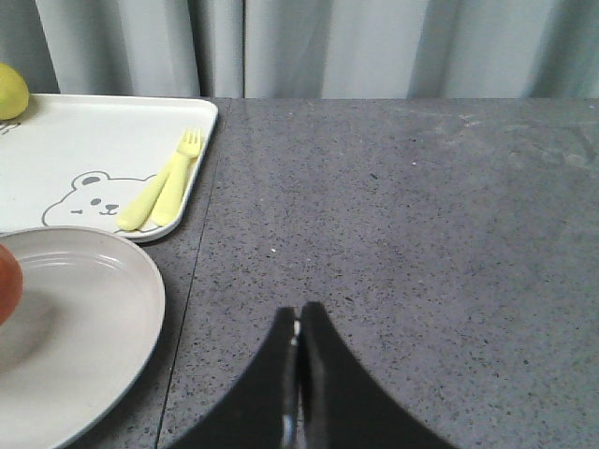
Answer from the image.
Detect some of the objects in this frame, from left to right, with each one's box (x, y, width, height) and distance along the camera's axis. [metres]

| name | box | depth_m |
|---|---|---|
| white bear tray | [0, 94, 218, 148] | 0.502 |
| beige plate | [0, 226, 165, 223] | 0.341 |
| yellow fork | [151, 129, 50, 97] | 0.427 |

